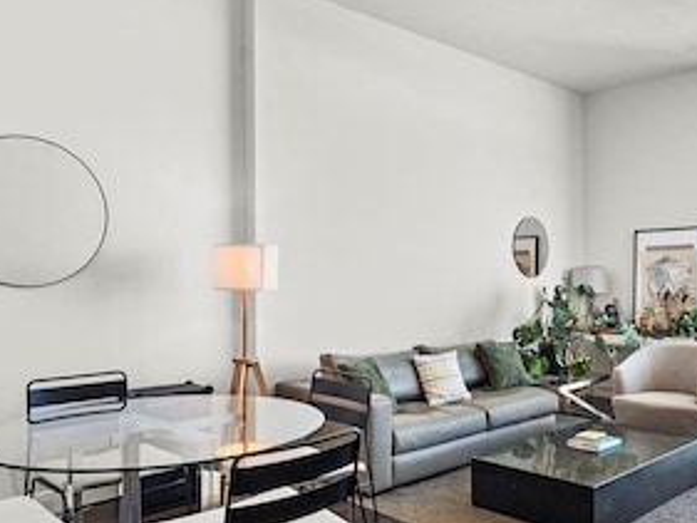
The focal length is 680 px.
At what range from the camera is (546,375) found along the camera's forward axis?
19.6ft

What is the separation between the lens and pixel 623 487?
338cm

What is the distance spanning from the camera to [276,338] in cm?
474

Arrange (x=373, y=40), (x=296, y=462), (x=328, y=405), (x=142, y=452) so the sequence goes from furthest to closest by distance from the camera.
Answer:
(x=373, y=40), (x=328, y=405), (x=142, y=452), (x=296, y=462)

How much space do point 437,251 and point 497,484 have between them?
2579mm

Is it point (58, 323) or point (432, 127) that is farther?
point (432, 127)

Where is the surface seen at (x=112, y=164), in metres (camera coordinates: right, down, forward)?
(-1.34, -0.56, 4.16)

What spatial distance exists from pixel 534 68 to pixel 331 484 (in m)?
5.51

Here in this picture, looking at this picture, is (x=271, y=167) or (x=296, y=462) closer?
(x=296, y=462)

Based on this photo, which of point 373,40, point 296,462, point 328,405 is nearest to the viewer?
point 296,462

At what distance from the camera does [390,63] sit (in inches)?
218

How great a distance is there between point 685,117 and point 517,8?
238cm

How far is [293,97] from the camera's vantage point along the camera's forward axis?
4.88 m

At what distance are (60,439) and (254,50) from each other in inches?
115

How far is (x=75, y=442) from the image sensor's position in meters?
2.53

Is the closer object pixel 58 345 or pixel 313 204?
pixel 58 345

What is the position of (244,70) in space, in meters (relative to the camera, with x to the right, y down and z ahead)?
(-0.66, -1.26, 4.67)

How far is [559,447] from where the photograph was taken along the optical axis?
157 inches

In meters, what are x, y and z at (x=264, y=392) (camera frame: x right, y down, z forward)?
(-0.50, 0.82, 4.30)

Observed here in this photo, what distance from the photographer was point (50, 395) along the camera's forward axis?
3.17 m

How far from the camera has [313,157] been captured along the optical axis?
499cm

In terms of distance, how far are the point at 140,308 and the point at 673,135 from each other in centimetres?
516

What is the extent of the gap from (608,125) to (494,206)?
1.78 m
